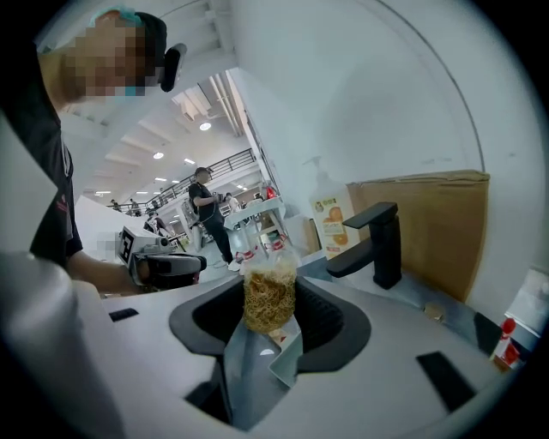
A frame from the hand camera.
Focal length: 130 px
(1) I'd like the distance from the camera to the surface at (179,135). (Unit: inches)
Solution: 164.3 inches
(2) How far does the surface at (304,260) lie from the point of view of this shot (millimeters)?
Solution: 445 millimeters
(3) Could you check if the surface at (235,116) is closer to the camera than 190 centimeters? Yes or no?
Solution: no
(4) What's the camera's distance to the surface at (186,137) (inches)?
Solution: 173.4 inches
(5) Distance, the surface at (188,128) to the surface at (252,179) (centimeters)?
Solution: 358.3 centimeters
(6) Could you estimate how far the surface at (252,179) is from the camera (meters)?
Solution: 5.904 meters
